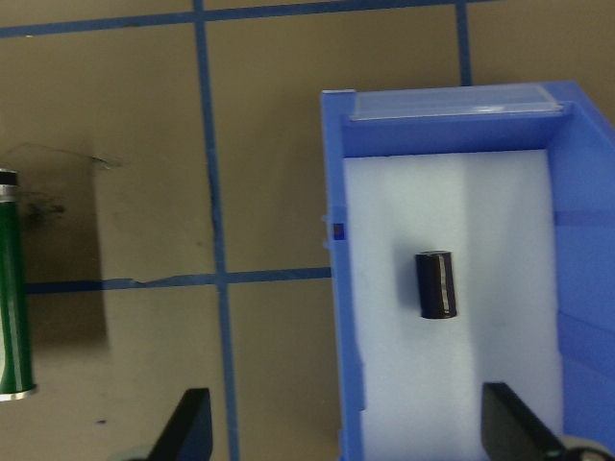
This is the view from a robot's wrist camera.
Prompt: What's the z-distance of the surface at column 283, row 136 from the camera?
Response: Approximately 404 mm.

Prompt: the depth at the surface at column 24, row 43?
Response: Roughly 409 mm.

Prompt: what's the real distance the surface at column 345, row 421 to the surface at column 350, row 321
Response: I get 63 mm.

